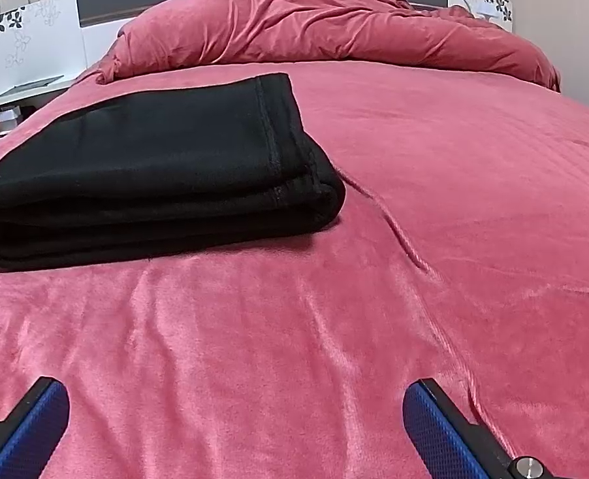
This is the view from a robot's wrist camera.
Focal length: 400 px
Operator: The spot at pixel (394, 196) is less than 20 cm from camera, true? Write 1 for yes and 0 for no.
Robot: 0
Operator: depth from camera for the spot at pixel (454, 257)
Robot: About 27.2 cm
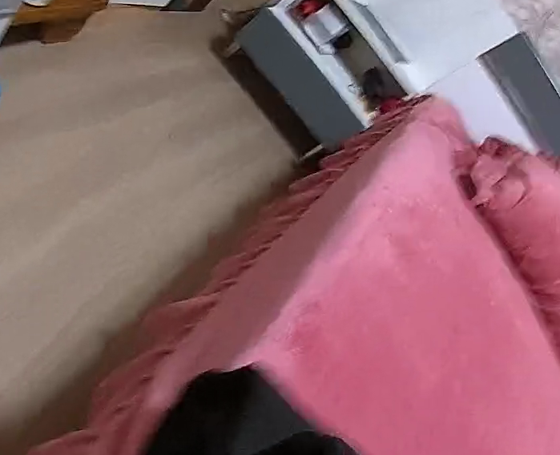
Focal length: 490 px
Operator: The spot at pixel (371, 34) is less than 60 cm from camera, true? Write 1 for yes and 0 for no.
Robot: 0
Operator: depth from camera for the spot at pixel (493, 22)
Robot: About 153.7 cm
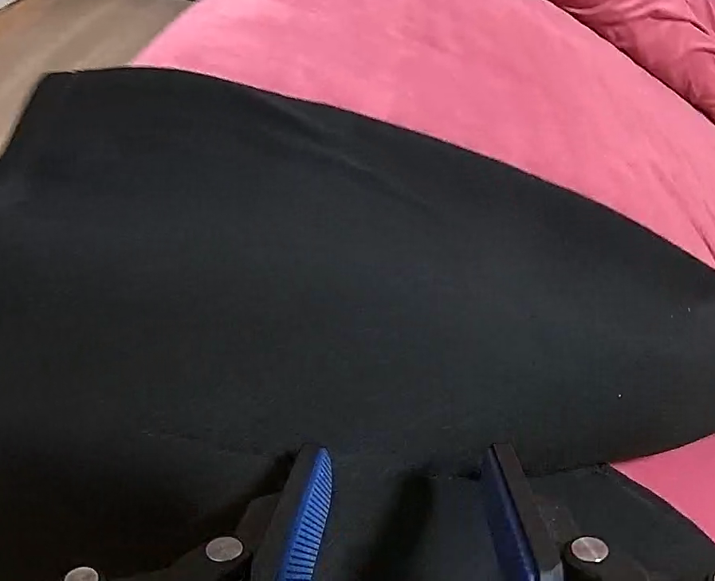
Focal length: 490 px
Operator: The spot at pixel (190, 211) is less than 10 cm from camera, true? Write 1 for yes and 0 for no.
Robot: 0
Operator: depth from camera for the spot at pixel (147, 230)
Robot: About 16.3 cm
